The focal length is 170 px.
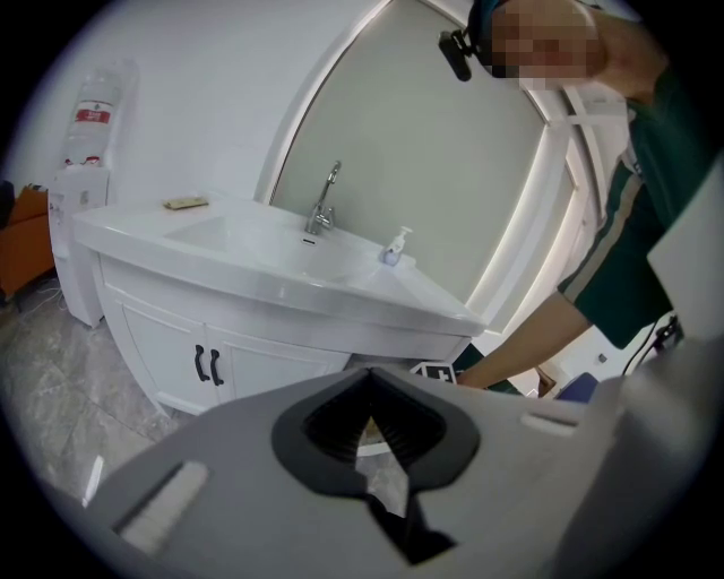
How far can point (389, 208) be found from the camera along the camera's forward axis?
830 mm

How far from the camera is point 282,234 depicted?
538 millimetres

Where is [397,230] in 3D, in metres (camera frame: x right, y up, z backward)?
(0.185, 0.320, -0.895)

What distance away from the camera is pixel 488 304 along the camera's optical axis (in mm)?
1195

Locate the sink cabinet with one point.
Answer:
[171,339]

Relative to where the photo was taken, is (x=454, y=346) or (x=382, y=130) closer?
(x=454, y=346)

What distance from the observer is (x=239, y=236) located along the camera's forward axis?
470 mm

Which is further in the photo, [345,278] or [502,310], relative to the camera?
[502,310]

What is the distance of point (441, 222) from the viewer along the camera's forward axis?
93.8 centimetres

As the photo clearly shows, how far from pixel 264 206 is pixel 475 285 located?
152.1 cm

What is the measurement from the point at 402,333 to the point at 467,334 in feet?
0.714

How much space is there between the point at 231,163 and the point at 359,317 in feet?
2.376

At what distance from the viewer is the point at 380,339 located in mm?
341

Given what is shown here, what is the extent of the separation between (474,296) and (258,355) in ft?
5.024

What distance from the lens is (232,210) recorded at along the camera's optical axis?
1.631 ft

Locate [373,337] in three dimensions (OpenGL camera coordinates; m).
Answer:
(0.020, -0.099, -0.334)

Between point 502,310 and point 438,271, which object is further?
point 502,310

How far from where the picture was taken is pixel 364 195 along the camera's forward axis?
30.37 inches
